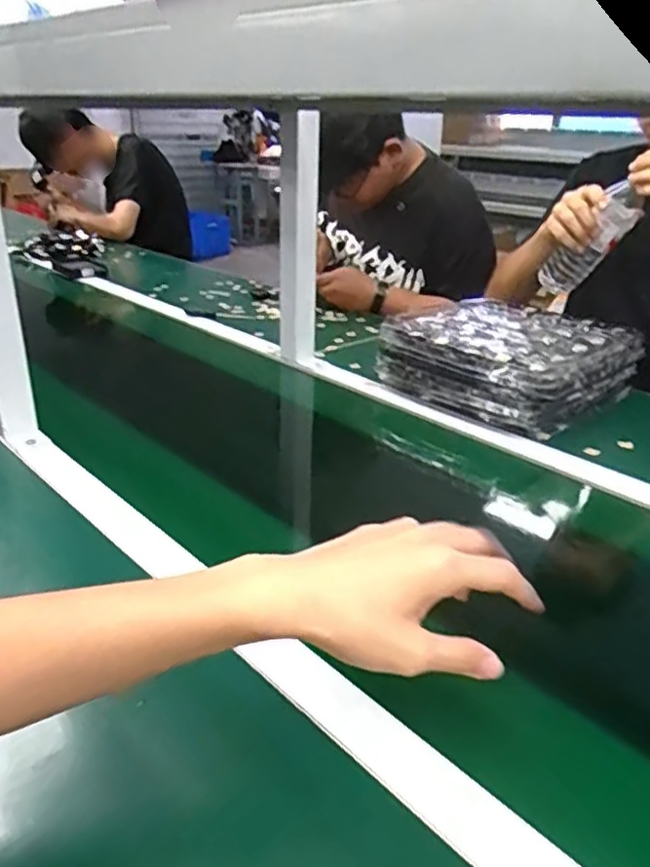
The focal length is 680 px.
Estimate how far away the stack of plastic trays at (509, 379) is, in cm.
97.3
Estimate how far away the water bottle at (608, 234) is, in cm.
102.3
